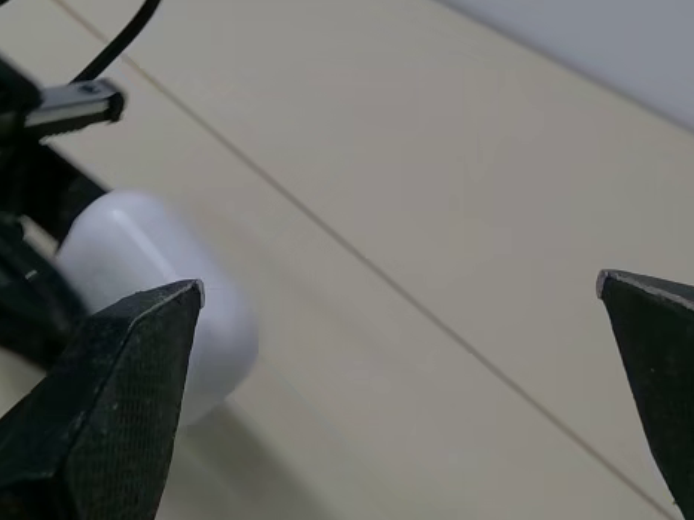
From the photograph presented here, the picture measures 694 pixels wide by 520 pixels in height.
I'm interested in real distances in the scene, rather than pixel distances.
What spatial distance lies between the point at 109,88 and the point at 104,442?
158mm

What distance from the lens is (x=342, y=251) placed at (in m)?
0.345

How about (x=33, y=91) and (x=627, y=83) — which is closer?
(x=33, y=91)

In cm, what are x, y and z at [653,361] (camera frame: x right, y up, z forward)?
(4.5, -1.5, 8.5)

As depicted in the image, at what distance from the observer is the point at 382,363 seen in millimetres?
294

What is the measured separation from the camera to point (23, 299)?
4.82 inches

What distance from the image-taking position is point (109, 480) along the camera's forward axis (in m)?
0.067

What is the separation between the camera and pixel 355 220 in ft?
1.206

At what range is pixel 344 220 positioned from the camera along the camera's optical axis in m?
0.366

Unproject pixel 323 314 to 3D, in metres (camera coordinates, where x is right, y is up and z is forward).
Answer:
(-0.013, -0.028, 0.310)

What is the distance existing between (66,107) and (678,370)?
173 mm

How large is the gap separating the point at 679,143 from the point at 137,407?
1.882ft

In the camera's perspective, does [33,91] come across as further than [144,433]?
Yes

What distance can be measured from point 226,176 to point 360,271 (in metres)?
0.114

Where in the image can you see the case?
(143, 245)

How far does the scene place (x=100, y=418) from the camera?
6.5 cm

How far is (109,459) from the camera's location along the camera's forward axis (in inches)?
2.63
